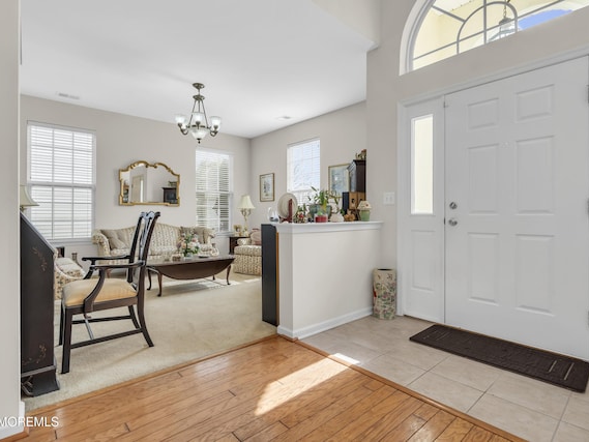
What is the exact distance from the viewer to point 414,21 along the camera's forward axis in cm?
324

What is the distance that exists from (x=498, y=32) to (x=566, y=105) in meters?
0.87

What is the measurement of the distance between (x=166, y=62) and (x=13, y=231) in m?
3.14

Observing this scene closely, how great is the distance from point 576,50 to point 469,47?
831mm

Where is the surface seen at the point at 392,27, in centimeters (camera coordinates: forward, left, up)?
(331, -100, 198)

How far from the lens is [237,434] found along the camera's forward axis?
57.1 inches

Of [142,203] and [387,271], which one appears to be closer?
[387,271]

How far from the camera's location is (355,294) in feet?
10.1

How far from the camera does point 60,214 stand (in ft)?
17.1

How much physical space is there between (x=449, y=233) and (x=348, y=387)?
5.58 ft

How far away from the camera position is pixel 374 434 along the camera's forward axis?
1.47 metres

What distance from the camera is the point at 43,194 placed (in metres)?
5.07

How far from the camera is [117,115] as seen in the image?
5673 mm

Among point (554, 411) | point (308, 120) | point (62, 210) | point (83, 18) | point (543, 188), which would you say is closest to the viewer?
point (554, 411)

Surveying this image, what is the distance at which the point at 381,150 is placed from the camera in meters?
3.34

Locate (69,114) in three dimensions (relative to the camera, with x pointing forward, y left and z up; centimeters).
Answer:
(521, 371, 176)

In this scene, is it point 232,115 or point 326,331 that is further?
point 232,115

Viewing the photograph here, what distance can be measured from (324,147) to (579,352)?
4605 mm

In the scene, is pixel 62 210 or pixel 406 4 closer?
pixel 406 4

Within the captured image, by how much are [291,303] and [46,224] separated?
4.73m

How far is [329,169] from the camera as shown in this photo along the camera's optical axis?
19.3 feet

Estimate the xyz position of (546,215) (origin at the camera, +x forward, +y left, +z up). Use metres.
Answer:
(2.38, -1.82, 0.04)

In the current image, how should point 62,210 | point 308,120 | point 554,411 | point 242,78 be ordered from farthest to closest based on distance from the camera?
point 308,120, point 62,210, point 242,78, point 554,411
